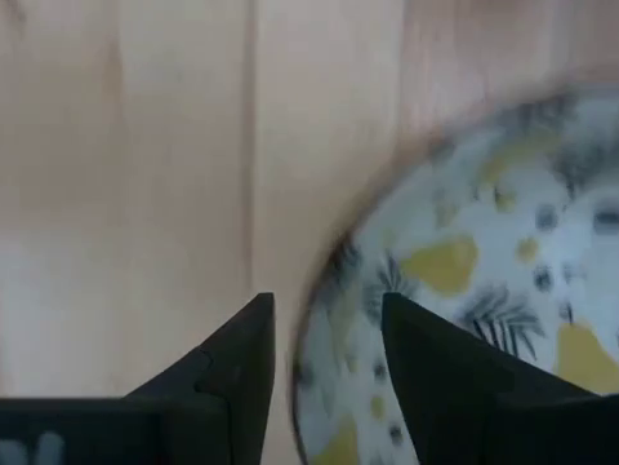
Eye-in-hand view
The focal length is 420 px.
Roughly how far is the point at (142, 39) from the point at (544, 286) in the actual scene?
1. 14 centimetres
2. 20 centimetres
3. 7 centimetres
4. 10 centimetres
1
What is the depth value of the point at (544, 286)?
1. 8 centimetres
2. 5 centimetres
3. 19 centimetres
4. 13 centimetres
4
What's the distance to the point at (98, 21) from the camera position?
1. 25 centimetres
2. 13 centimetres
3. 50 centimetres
2
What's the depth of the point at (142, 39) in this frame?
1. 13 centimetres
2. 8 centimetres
1
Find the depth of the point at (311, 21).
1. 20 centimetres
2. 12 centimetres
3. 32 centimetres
2
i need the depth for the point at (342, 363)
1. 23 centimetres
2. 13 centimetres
2
